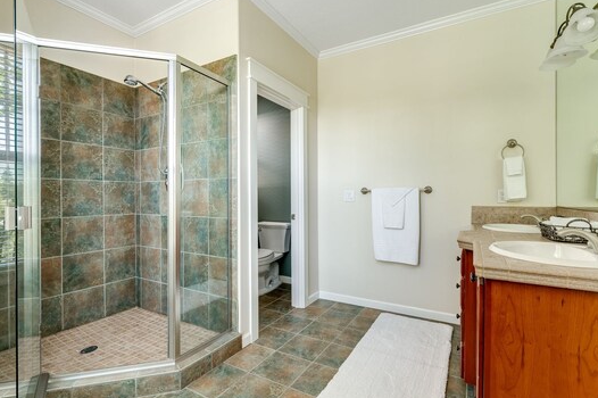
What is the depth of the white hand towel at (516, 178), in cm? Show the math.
Endpoints: (513, 155), (515, 200)
Real size ≈ 32.5 cm
Size in pixels = √((515 - 513)² + (200 - 155)²) = 45 px
Focal length ≈ 290 px
Distance from the camera = focal length · real size / size in pixels = 290 · 32.5 / 45 = 209.4 cm
